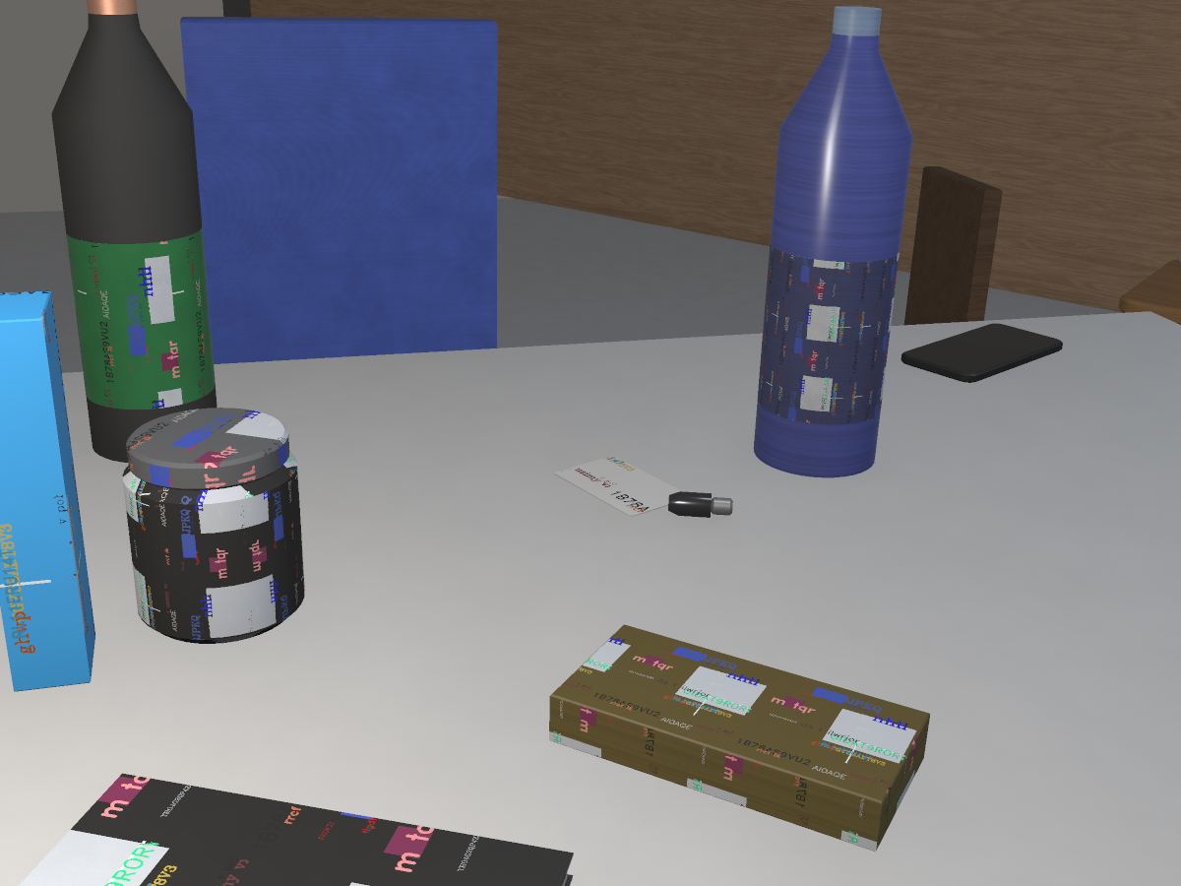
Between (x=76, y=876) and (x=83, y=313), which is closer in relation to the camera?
(x=76, y=876)

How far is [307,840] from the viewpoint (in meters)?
0.545

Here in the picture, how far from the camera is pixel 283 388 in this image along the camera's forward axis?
1071 mm

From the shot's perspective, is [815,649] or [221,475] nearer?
[221,475]

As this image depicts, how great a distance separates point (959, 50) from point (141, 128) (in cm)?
372.7

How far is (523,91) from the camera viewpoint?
203.76 inches

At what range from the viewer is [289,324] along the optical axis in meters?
2.281

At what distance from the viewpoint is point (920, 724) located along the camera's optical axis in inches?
24.03

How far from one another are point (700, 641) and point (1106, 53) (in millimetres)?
3688

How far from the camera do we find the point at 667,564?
80.6cm

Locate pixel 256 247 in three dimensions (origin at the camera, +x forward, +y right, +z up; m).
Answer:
(2.218, -0.556, 0.325)

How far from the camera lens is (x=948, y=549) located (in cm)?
83.6

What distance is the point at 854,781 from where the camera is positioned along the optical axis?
569mm

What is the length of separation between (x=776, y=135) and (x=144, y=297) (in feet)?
12.933

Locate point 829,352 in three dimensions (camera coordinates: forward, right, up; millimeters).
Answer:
(900, 161, 61)

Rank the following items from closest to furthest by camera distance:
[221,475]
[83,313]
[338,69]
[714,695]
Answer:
[714,695], [221,475], [83,313], [338,69]

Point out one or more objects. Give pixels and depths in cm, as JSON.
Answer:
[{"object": "box", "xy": [39, 507], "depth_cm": 62.8}, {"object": "phone", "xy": [981, 352], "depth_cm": 118.2}]

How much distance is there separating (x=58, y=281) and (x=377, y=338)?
215.7cm
